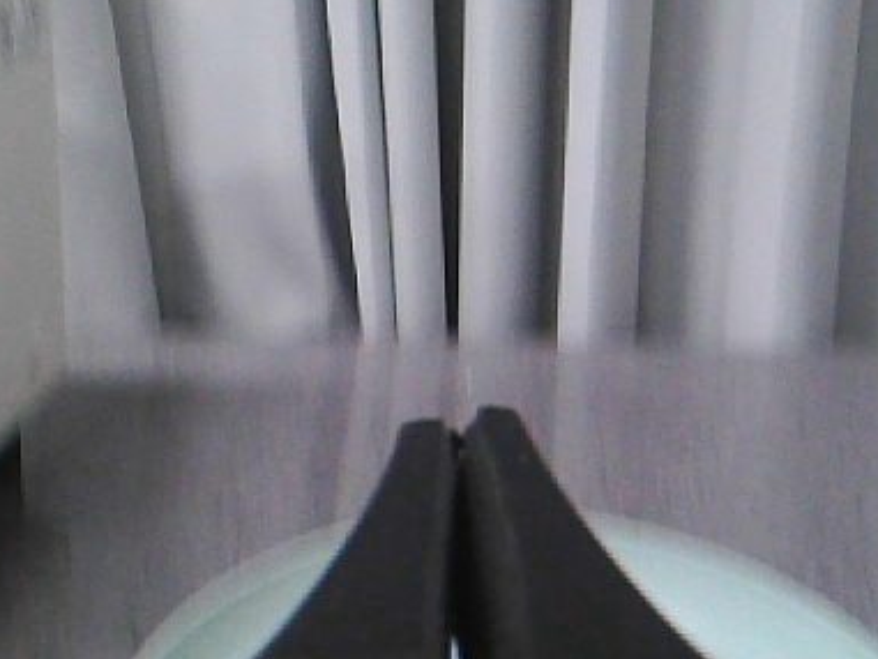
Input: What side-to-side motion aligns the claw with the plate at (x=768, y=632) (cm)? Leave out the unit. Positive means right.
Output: 8.7
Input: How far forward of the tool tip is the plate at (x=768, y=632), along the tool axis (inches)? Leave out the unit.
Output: 6.3
